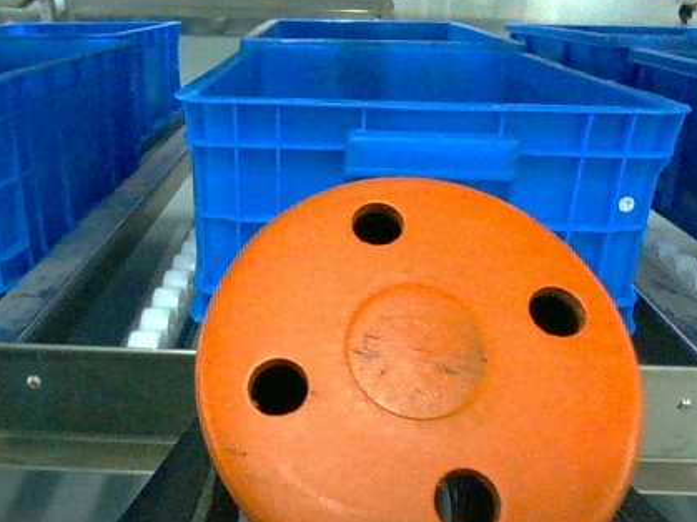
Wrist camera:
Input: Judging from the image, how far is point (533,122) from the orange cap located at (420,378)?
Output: 36.6cm
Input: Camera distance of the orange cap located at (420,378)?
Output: 6.5cm
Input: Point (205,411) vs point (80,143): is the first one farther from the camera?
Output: nope
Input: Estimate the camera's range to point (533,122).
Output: 40.3cm
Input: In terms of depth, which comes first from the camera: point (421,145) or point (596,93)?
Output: point (421,145)
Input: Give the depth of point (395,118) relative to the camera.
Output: 39.7cm
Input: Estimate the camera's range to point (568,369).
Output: 6.7cm
